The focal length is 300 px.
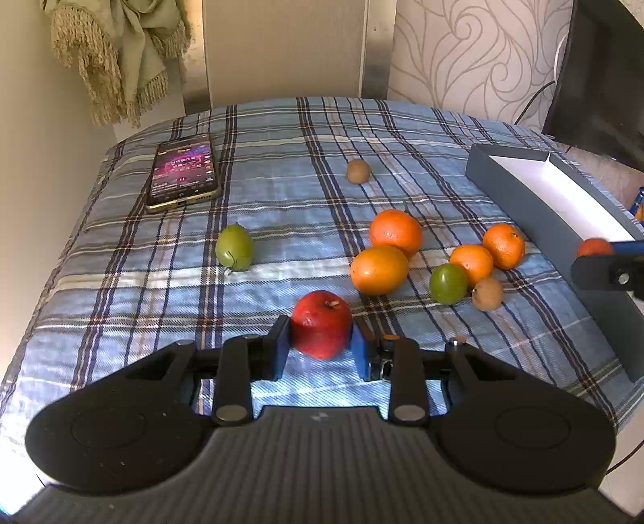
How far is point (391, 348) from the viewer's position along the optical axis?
104 mm

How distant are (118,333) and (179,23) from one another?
46.6 centimetres

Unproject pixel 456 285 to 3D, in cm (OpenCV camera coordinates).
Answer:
(8.6, 2.1, 17.7)

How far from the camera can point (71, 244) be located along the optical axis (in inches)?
9.81

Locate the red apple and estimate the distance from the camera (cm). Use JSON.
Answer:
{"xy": [321, 323], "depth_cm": 13.6}

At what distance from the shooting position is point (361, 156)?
33.8 centimetres

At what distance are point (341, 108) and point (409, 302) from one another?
1.106 feet

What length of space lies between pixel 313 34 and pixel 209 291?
0.476 meters

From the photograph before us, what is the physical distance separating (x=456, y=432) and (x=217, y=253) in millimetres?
181

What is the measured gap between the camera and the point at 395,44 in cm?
49.1

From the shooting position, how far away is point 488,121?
1.581 feet

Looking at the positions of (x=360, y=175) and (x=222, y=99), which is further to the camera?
(x=222, y=99)

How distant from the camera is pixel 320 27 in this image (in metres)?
0.418

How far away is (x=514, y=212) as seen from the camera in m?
0.255

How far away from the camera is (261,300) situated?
18.8cm

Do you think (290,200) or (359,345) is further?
(290,200)

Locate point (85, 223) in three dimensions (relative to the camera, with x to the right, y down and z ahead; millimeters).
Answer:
(-248, -31, 245)

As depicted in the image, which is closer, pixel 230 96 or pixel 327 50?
pixel 327 50
